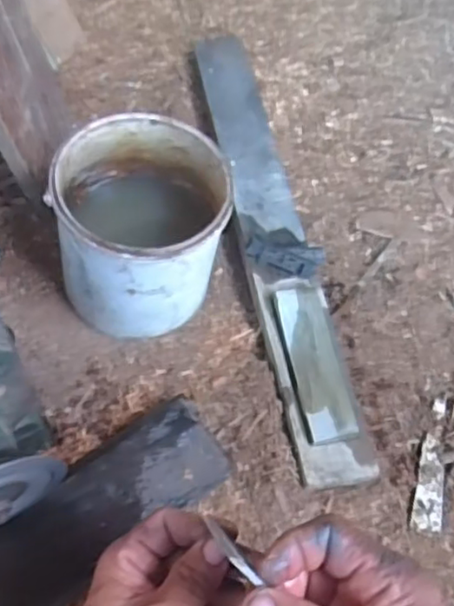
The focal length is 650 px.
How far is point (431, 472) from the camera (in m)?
0.683
